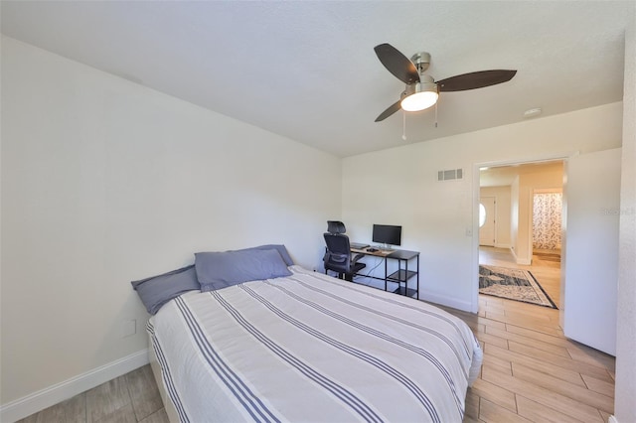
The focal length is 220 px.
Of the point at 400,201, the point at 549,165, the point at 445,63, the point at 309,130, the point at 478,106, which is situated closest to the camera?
the point at 445,63

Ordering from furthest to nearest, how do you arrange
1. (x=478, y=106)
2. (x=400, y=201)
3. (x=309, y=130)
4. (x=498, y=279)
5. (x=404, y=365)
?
(x=498, y=279) → (x=400, y=201) → (x=309, y=130) → (x=478, y=106) → (x=404, y=365)

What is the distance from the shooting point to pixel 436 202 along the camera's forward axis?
3355 mm

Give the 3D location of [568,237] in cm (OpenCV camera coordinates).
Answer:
(280, 29, 242)

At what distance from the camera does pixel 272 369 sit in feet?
3.35

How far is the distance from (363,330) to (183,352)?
3.49ft

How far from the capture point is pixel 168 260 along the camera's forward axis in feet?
7.03

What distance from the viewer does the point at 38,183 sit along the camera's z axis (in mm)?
1547

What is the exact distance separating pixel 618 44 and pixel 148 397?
163 inches

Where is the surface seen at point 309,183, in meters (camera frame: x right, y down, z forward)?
(-0.15, -0.49, 3.74)

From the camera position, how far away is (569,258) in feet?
7.89

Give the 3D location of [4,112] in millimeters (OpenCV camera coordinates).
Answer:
(-2071, -653, 1433)

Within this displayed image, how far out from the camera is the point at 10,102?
1.45m

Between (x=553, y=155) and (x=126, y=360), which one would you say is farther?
(x=553, y=155)

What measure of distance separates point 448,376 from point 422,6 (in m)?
1.97

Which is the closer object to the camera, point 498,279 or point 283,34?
point 283,34

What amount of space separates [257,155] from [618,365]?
3.56 metres

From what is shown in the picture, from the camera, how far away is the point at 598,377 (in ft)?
6.02

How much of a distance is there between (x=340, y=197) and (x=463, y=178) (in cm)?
213

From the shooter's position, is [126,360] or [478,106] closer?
[126,360]

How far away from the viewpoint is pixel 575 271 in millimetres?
2352

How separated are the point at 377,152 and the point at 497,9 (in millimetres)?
2766

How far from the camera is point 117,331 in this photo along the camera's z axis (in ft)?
6.12
